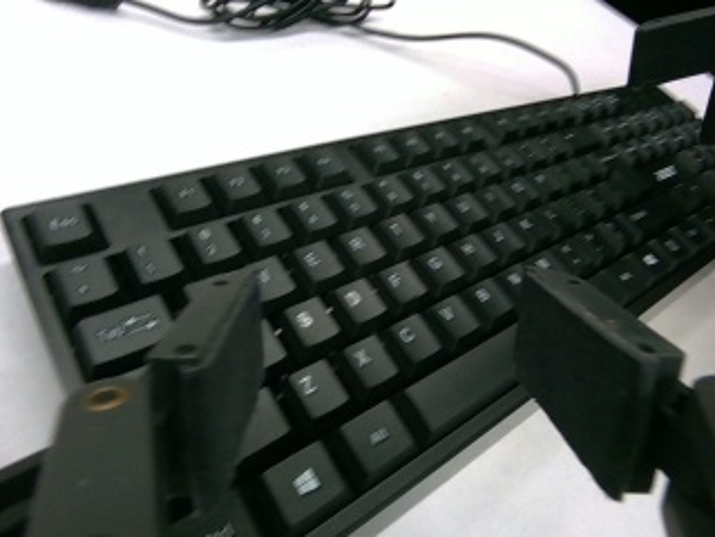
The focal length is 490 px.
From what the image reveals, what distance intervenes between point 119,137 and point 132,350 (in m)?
0.113

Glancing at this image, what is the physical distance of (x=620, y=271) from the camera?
0.694ft

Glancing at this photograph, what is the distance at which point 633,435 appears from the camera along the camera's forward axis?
71mm

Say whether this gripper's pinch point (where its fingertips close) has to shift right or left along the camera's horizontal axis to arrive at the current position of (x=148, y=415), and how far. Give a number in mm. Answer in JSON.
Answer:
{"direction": "left", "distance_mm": 36}

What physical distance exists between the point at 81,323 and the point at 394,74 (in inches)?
9.49

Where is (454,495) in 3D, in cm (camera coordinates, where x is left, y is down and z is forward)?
(-3.0, 7.0, 14.9)

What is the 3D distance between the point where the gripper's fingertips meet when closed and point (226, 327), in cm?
4.6

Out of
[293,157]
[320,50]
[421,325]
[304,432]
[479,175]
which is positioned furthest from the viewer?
[320,50]

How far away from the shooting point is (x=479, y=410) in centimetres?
15.2

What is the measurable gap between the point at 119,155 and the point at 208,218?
0.062 m

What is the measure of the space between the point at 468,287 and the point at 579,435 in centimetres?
10.3

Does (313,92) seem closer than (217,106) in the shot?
No

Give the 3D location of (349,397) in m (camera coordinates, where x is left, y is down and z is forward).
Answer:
(0.002, 0.037, 0.140)

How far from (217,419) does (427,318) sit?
0.104 meters

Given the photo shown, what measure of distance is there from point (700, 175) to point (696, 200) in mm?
36

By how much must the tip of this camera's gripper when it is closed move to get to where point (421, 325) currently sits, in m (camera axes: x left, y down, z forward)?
(-0.012, 0.011, 0.046)

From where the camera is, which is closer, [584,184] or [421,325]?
[421,325]

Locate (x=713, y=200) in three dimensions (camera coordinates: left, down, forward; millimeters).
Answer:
(-210, -40, 285)

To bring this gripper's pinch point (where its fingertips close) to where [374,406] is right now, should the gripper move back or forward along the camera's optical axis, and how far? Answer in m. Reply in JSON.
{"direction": "forward", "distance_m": 0.031}

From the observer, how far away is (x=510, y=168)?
0.231 m

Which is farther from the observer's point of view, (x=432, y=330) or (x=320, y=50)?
(x=320, y=50)

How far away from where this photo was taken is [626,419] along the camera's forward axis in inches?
2.81

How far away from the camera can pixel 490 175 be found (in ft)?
0.731

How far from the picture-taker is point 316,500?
4.69 inches

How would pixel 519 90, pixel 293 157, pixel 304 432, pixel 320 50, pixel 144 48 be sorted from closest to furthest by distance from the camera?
pixel 304 432
pixel 293 157
pixel 144 48
pixel 320 50
pixel 519 90

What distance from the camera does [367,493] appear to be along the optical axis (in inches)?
5.00

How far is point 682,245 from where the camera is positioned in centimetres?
24.0
